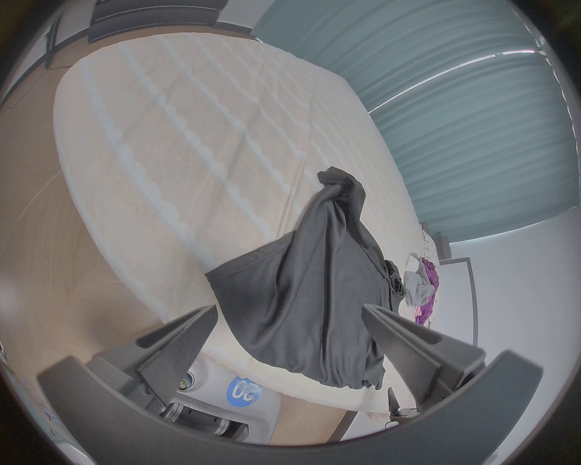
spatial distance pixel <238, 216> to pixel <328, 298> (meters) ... 0.187
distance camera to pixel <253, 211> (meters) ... 0.197
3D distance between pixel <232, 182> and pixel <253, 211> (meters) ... 0.044
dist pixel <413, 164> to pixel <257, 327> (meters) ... 1.741
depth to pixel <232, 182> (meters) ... 0.185
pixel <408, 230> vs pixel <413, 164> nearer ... pixel <408, 230>
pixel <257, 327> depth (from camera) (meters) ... 0.163
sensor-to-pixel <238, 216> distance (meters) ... 0.183
